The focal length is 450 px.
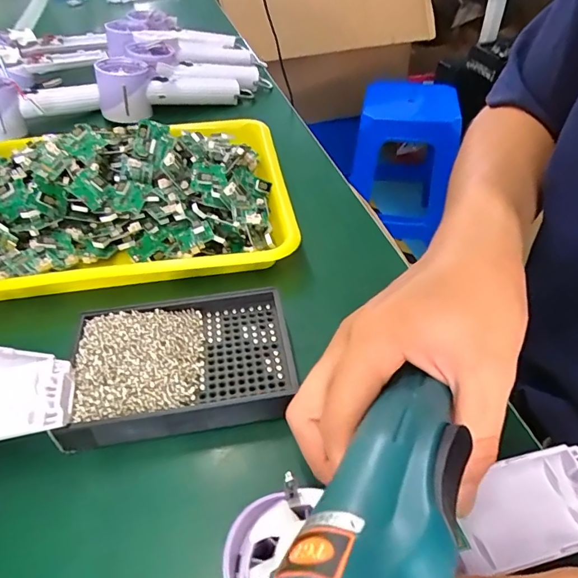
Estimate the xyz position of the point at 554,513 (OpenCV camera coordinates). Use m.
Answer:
(0.125, 0.105, 0.209)

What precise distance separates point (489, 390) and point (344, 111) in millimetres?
1529

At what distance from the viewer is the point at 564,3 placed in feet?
0.954

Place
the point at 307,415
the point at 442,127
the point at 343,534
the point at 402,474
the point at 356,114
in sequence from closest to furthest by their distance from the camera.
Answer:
the point at 343,534 < the point at 402,474 < the point at 307,415 < the point at 442,127 < the point at 356,114

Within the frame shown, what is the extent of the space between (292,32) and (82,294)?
113.9 centimetres

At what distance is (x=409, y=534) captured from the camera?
0.119 meters

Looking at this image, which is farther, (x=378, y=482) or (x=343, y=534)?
(x=378, y=482)

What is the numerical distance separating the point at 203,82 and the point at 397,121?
2.479ft

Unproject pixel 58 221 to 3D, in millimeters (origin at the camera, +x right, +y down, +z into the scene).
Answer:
(-192, -56, 371)

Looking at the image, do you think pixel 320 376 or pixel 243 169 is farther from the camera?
pixel 243 169

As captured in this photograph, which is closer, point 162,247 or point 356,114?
point 162,247

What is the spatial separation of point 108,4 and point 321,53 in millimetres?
582

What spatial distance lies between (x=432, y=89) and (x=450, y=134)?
0.248 metres

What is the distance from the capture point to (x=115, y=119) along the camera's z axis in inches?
22.08

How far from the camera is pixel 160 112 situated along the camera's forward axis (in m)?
0.580

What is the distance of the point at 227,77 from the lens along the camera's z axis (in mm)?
607

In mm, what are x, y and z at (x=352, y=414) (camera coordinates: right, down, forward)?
(26, 52, 185)

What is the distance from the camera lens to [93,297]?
1.146 feet

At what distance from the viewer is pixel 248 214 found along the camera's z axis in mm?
366

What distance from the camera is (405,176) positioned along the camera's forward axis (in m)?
1.553

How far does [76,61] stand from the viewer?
0.674 meters

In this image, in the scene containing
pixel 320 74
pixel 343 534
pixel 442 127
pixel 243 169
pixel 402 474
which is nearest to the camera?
pixel 343 534

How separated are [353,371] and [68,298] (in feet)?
0.842
